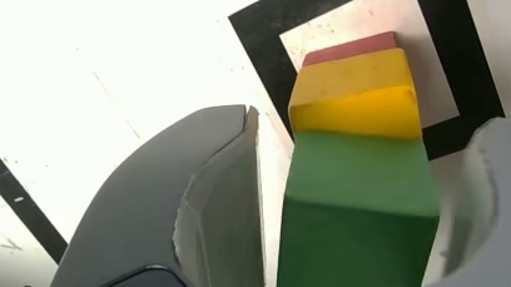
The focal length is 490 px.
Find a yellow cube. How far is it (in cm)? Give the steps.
Position in the image: (362, 93)
Edges: (290, 112), (415, 91)
Size in pixels = sqrt((415 - 290)^2 + (112 - 91)^2) = 127 px
True size ≈ 3.9 cm
Distance = focal length * true size / size in pixels = 490 * 3.9 / 127 = 15.0 cm
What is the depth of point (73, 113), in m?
0.270
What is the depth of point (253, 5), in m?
0.223
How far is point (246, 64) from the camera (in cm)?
23.7
